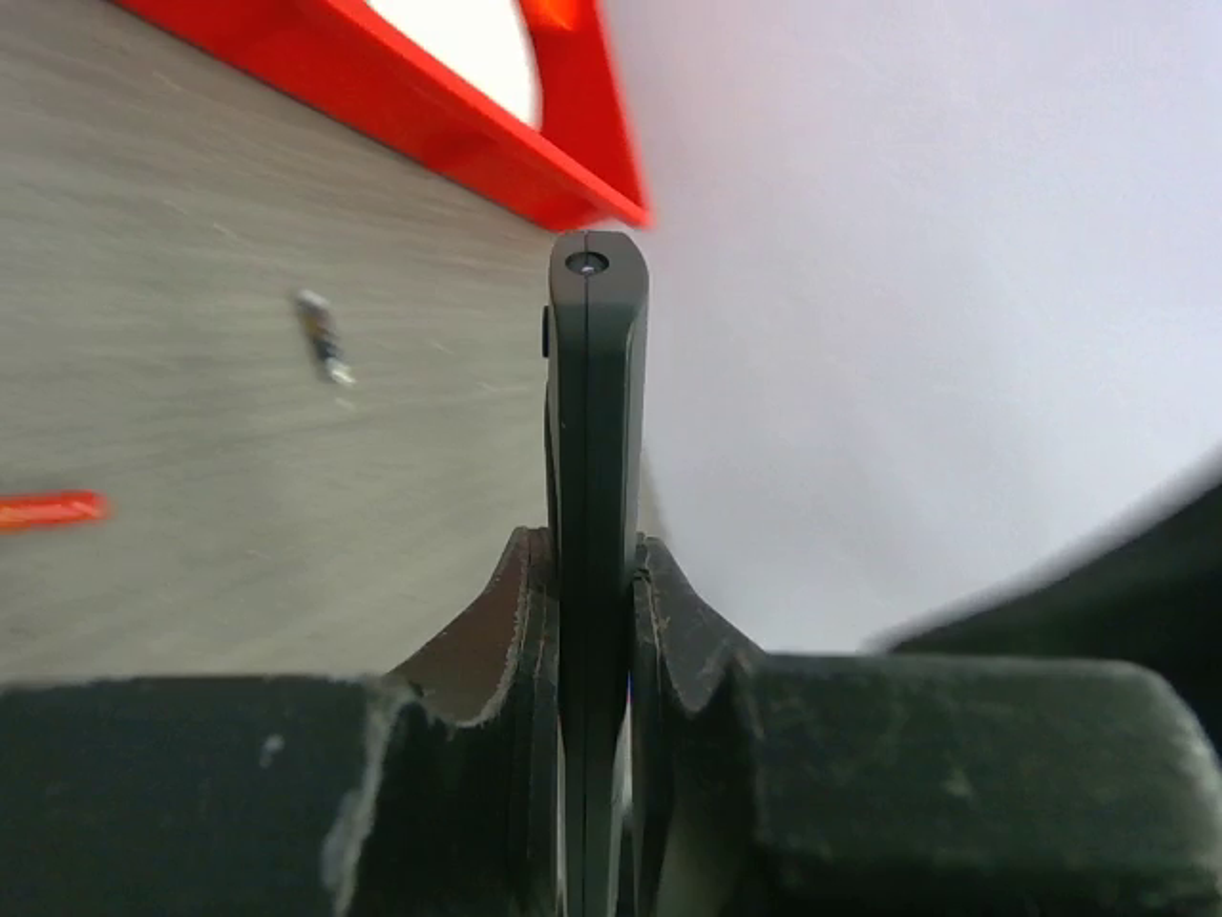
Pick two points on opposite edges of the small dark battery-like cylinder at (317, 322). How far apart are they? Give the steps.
Physical size ≈ 4.5 cm
Endpoints: (307, 290), (338, 383)
Size in pixels = √((338 - 307)² + (383 - 290)²) = 98 px
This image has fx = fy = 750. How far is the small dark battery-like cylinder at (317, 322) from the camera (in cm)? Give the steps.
Depth = focal length · physical size / size in pixels = 750 · 4.5 / 98 = 34.4 cm
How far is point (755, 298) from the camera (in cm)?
68.2
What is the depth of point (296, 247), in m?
0.355
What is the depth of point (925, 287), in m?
0.634
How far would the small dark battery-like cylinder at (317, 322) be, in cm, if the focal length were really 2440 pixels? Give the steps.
Depth = focal length · physical size / size in pixels = 2440 · 4.5 / 98 = 112.0 cm
